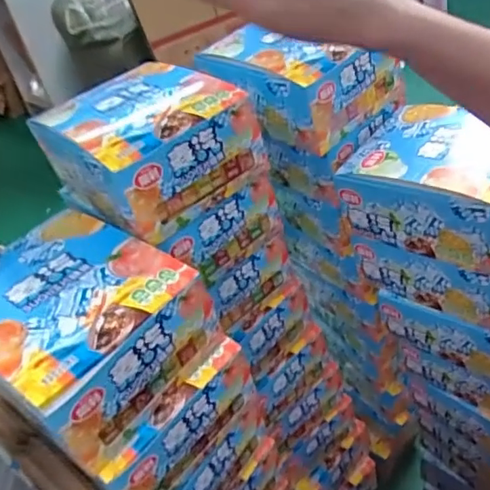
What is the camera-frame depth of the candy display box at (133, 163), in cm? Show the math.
Edge pixels: (75, 195), (245, 91)
Actual size across the line of sight ≈ 20.5 cm
Apparent size = √((245 − 75)² + (195 − 91)²) = 199 px
Focal length ≈ 540 px
Distance = focal length × actual size / apparent size = 540 × 20.5 / 199 = 55.6 cm
